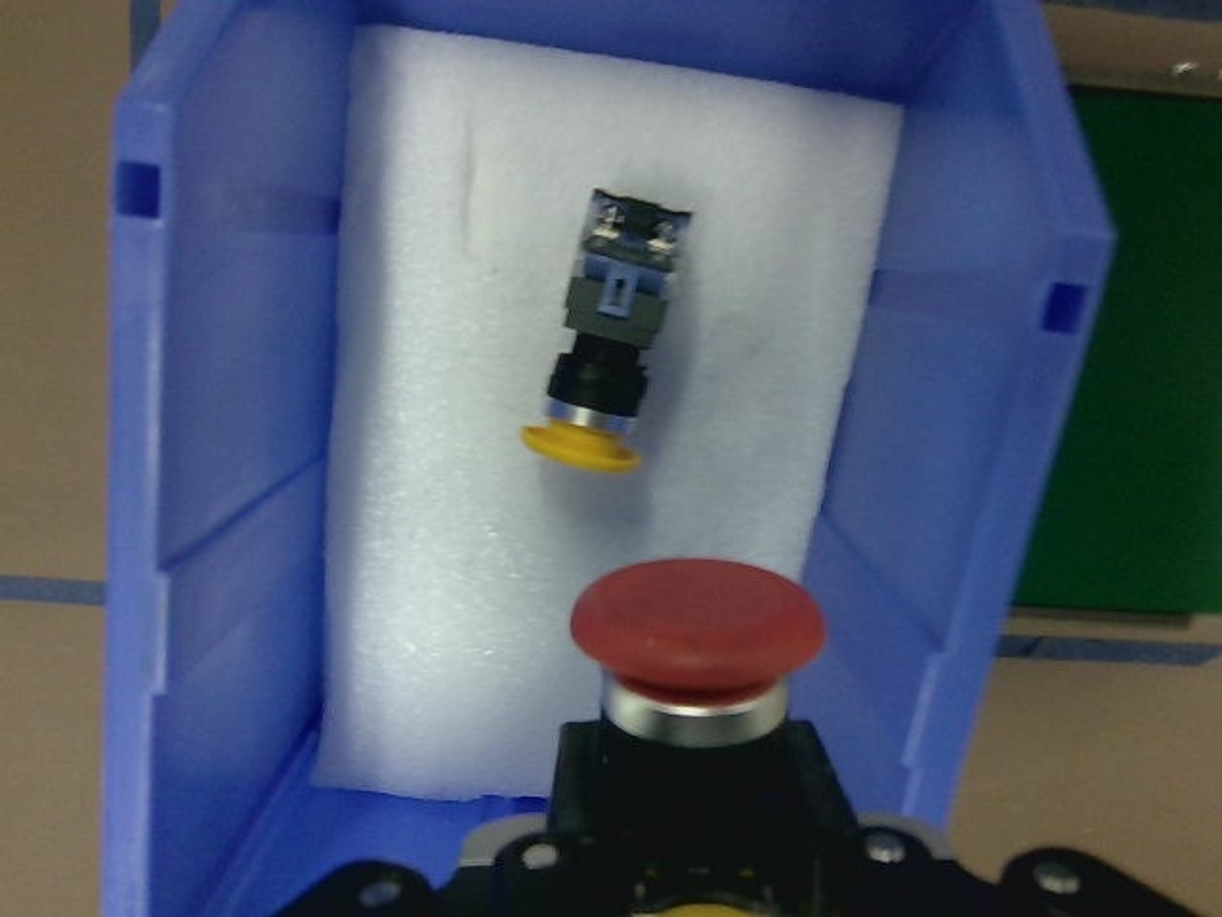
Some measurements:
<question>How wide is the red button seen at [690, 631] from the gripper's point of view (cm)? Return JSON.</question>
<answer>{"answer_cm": 3.7}</answer>
